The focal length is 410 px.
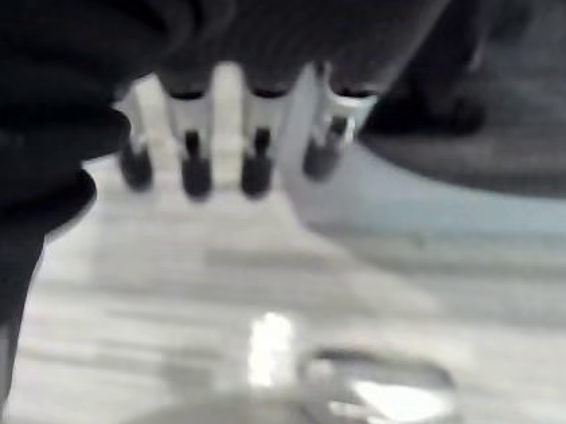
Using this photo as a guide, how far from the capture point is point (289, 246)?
0.19 meters

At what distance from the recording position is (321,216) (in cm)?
19.7

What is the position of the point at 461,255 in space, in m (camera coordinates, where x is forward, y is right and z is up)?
(0.192, 0.079, -0.020)

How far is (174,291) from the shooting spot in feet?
0.67

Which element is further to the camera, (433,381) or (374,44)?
(433,381)

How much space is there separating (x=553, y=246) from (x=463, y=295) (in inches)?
1.65

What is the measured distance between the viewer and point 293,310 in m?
0.19

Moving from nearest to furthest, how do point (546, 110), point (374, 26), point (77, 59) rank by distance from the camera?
1. point (77, 59)
2. point (374, 26)
3. point (546, 110)

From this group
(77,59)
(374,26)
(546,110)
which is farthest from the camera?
(546,110)

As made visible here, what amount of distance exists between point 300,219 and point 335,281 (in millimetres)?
34

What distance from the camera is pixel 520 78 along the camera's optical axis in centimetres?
17.6

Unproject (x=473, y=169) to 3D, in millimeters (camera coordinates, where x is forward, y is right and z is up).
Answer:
(182, 79, 18)

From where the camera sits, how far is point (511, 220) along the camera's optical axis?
0.19m

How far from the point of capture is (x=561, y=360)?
18.5 centimetres

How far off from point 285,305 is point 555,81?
14.2 centimetres

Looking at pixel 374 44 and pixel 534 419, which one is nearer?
pixel 374 44

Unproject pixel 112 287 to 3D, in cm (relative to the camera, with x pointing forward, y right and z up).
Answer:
(20.9, -9.2, -4.1)

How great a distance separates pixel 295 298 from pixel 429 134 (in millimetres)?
92

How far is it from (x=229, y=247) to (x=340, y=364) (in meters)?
0.08

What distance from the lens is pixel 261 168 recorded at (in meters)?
0.14

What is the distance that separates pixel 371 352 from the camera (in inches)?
7.59

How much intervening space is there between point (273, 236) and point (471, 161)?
0.294 ft
